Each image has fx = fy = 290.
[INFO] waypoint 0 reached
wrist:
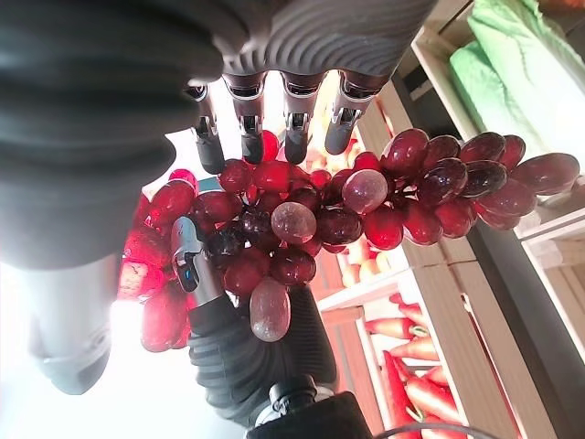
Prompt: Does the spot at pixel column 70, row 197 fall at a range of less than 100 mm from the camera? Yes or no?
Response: Yes

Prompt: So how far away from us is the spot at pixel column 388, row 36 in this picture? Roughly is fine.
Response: Maybe 77 mm.

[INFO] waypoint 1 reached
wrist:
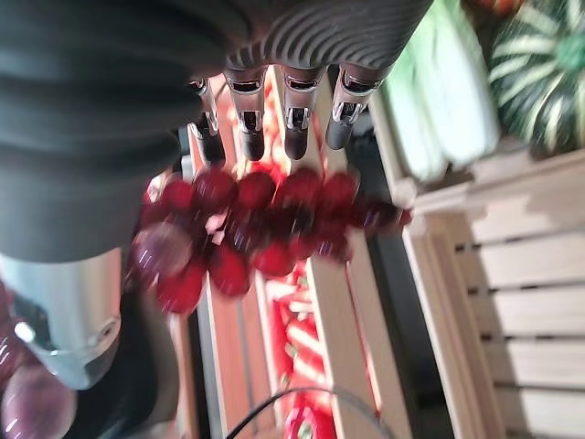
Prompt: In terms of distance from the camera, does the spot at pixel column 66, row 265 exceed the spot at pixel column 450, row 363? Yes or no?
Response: No

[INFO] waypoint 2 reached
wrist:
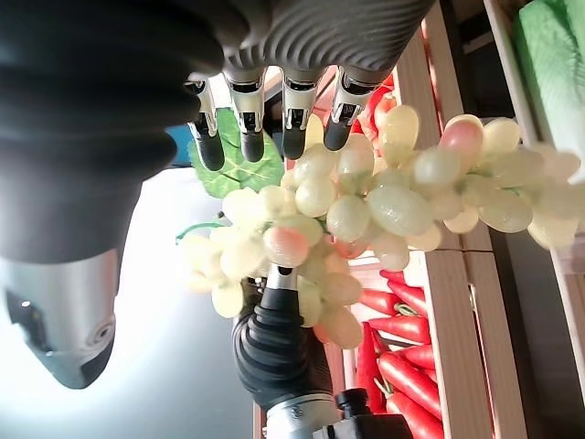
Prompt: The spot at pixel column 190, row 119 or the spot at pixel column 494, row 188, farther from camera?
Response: I'd go with the spot at pixel column 494, row 188.

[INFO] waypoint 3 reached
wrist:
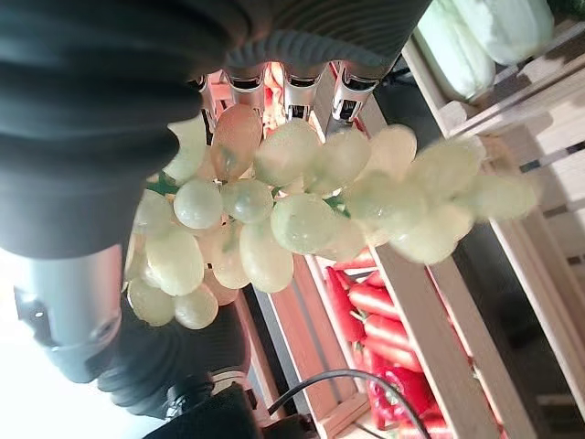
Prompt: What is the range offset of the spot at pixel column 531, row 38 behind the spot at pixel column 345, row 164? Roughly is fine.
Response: The spot at pixel column 531, row 38 is farther by 219 mm.

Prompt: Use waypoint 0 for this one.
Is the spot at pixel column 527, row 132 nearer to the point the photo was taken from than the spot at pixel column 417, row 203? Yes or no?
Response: No

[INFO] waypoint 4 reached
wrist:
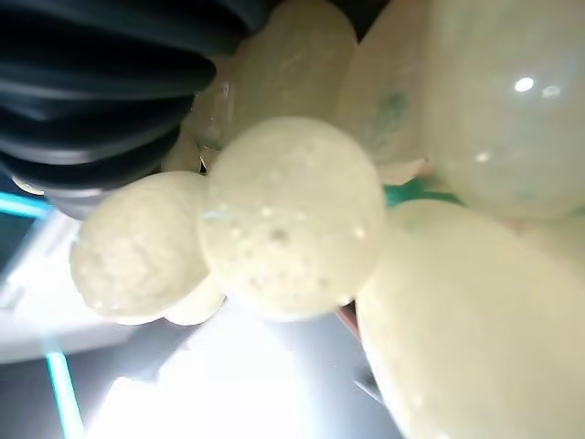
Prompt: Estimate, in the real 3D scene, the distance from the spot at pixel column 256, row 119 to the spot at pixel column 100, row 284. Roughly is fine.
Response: Somewhere around 53 mm.

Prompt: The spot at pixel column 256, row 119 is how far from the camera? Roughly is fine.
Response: Estimated at 75 mm.

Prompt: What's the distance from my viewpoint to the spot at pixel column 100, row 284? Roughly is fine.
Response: 61 mm from the camera.

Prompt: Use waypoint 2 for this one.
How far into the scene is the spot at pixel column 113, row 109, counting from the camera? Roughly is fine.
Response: It's about 50 mm away.

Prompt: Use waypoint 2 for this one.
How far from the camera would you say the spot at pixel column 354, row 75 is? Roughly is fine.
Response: 111 mm or so.

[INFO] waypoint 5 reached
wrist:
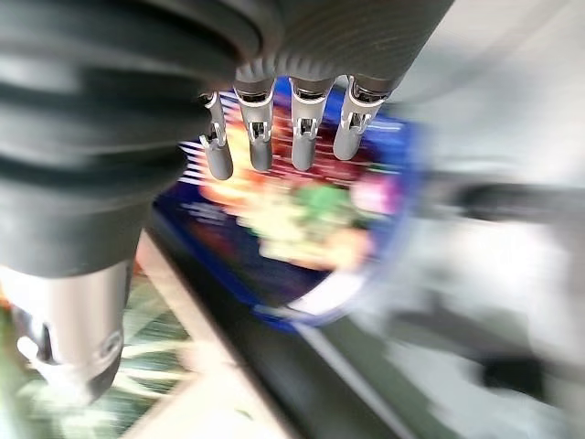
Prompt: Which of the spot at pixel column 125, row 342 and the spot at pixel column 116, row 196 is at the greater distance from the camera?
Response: That would be the spot at pixel column 125, row 342.

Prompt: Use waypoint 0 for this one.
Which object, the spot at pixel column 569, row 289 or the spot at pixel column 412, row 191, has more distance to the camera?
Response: The farther one is the spot at pixel column 569, row 289.

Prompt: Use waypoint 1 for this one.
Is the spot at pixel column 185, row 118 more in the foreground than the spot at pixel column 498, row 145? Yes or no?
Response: Yes

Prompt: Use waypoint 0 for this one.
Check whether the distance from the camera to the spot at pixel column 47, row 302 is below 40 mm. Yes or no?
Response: No

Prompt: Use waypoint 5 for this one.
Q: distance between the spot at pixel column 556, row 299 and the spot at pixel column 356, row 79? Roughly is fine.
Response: Approximately 673 mm.

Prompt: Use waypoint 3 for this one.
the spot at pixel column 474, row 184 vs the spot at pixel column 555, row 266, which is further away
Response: That would be the spot at pixel column 555, row 266.

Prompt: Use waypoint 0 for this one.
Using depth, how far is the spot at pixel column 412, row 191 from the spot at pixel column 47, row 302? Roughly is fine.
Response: That's roughly 148 mm.

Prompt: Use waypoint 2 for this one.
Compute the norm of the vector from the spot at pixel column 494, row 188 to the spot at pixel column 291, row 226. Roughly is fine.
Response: Approximately 123 mm.

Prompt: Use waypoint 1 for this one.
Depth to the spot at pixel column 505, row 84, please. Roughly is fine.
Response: Roughly 378 mm.

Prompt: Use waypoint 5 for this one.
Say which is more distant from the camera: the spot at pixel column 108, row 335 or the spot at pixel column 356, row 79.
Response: That's the spot at pixel column 356, row 79.

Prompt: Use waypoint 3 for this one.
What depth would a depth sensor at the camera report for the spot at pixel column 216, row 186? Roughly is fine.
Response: I'd estimate 101 mm.

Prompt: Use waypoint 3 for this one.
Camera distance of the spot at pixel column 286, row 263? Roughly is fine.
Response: Somewhere near 105 mm.

